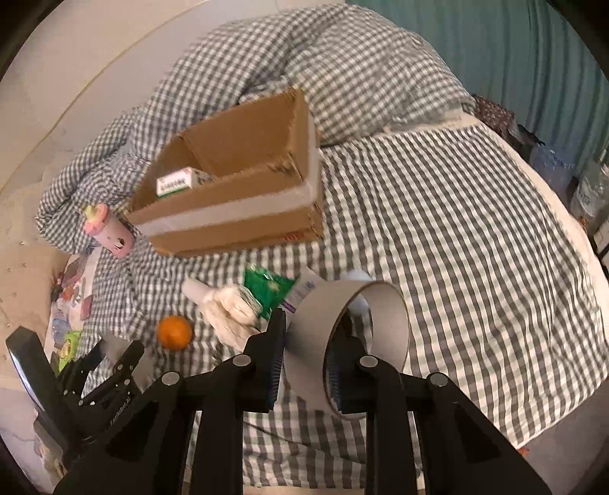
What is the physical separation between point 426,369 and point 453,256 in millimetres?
143

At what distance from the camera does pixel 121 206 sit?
474 mm

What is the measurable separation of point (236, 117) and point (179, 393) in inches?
16.68

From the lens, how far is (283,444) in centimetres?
18.3

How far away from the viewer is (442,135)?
0.366m

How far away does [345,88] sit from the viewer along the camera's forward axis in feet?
1.084

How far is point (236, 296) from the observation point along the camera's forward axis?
0.253 meters

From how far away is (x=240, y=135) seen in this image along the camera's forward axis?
0.387m

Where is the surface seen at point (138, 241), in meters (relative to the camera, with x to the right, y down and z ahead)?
(-0.412, -0.035, 0.475)

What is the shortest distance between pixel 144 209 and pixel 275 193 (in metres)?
0.181

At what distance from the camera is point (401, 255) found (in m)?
0.273

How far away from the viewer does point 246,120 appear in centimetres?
36.0

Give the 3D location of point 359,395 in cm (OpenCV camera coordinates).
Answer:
(1.7, 4.4, 6.2)

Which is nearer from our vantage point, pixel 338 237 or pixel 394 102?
pixel 338 237

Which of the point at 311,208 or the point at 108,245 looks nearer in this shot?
the point at 311,208

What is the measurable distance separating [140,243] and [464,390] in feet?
2.133

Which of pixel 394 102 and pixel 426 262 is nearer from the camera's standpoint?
pixel 426 262

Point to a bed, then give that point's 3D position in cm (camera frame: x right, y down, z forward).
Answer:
[456,236], at (20.4, -2.5, 26.5)
